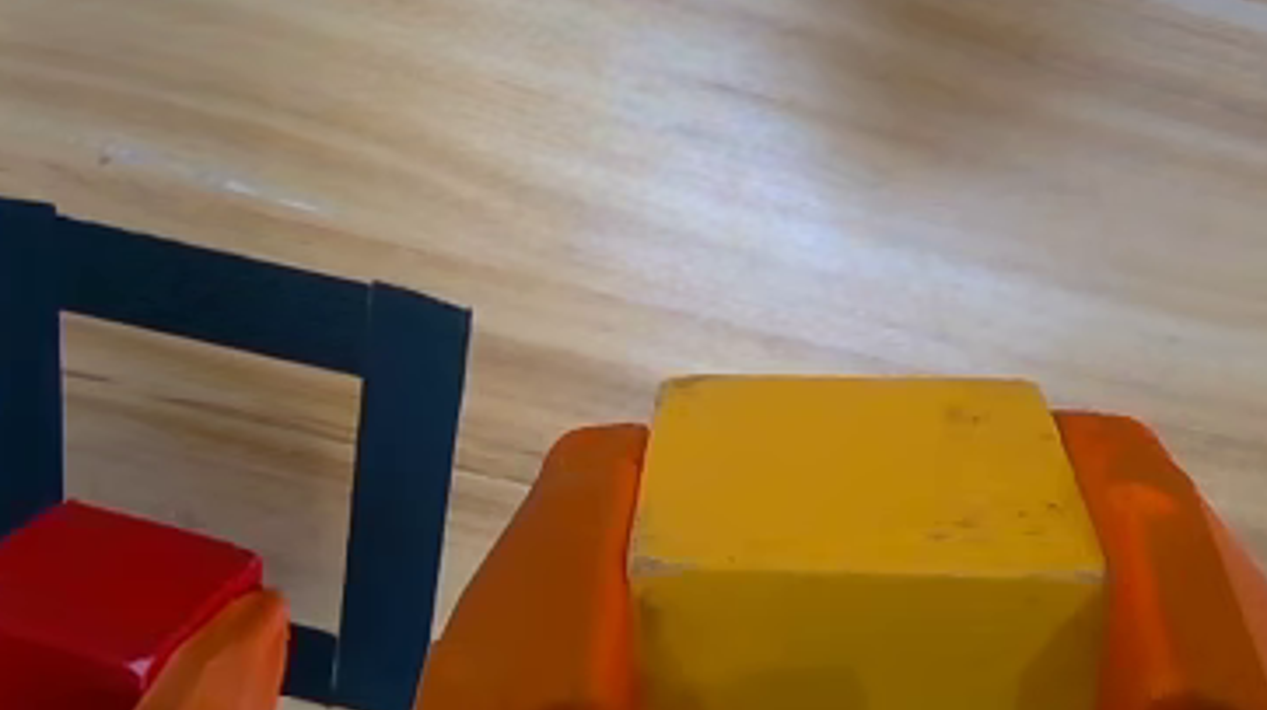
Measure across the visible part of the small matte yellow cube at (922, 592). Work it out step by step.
Physical span ≈ 3.8 cm
Edge pixels: (635, 592), (1104, 592)
Span in the image = 1104 - 635 = 469 px
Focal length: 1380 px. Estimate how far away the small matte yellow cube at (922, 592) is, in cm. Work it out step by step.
Distance from the camera = focal length × physical span / span in the image = 1380 × 3.8 / 469 = 11.2 cm
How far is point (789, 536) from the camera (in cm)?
11.6
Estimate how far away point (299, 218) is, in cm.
25.7
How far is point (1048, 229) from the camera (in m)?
0.244
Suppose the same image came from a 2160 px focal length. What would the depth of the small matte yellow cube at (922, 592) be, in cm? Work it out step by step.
Distance from the camera = focal length × physical span / span in the image = 2160 × 3.8 / 469 = 17.5 cm
